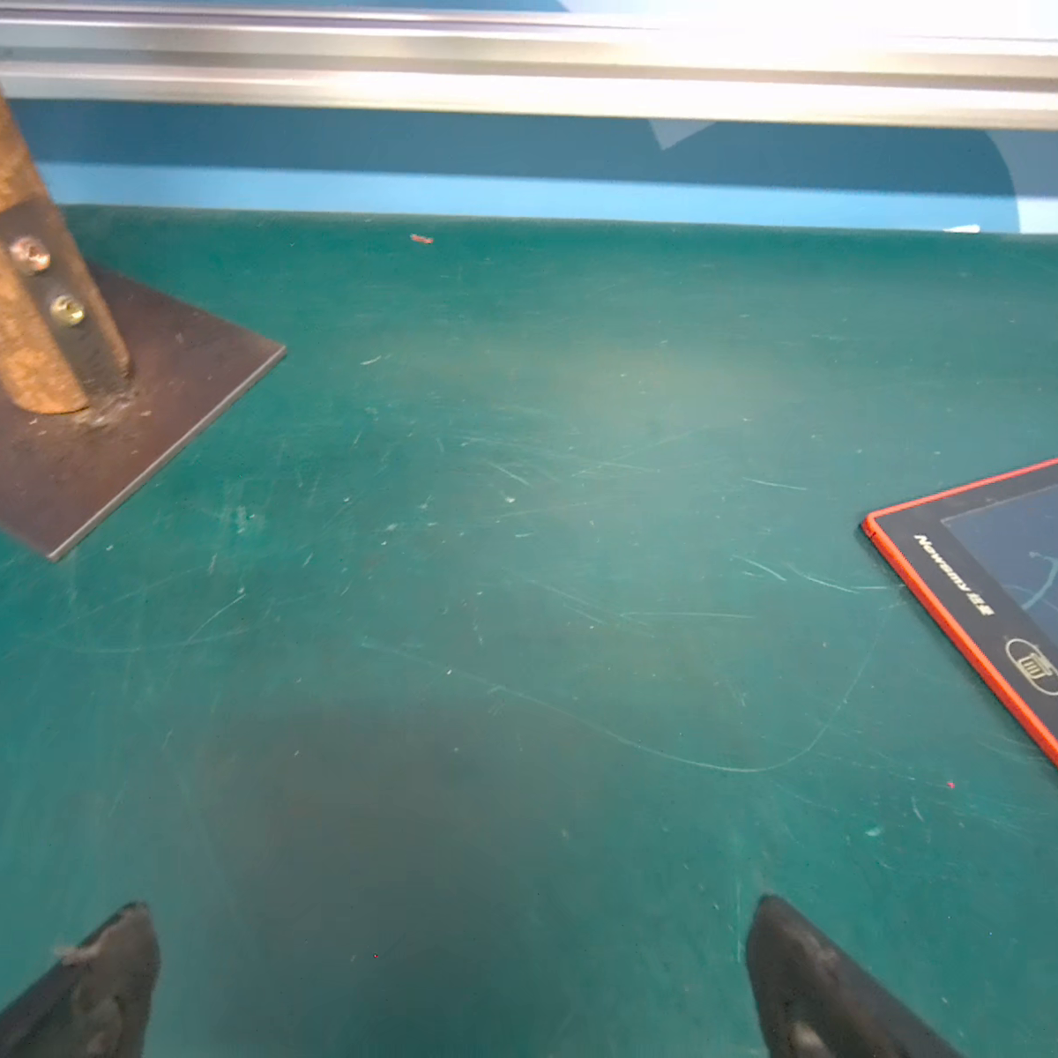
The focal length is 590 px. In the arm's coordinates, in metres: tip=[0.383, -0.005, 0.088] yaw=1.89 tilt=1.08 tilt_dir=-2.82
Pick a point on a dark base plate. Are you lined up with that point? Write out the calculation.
Dark base plate: pixel (55, 430)
Where the gripper would land, going straight down: (453, 945)
Error right in the picture ≈ -0.170 m
Error up in the picture ≈ 0.177 m
Picture right, in the arm's axes = (cos(yaw), sin(yaw)) = (cos(1.89), sin(1.89)) = (-0.314, 0.949)
Picture up, in the arm's axes = (-sin(yaw), cos(yaw)) = (-0.949, -0.314)
Move = error right × picture right + error up × picture up = -0.170 × (-0.314, 0.949) + 0.177 × (-0.949, -0.314) = (-0.115, -0.217) m
Target = tip + move = (0.383, -0.005) + (-0.115, -0.217) = (0.268, -0.222) m
Length of the move = √((-0.115)² + (-0.217)²) = 0.246 m
Lined up (within 0.02 m)? 0.246 ≥ 0.02, so no
